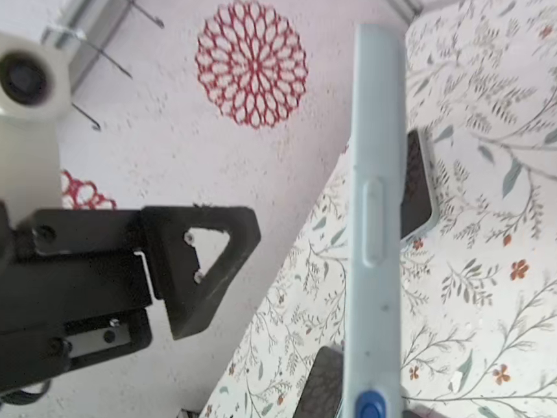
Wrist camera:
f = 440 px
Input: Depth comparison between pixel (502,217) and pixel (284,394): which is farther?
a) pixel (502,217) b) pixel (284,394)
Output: b) pixel (284,394)
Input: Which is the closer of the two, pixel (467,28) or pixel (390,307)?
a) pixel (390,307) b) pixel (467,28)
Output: a) pixel (390,307)
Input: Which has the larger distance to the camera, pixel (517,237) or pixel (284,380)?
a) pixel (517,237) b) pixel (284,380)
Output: b) pixel (284,380)
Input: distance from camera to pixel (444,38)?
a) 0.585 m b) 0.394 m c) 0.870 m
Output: a) 0.585 m
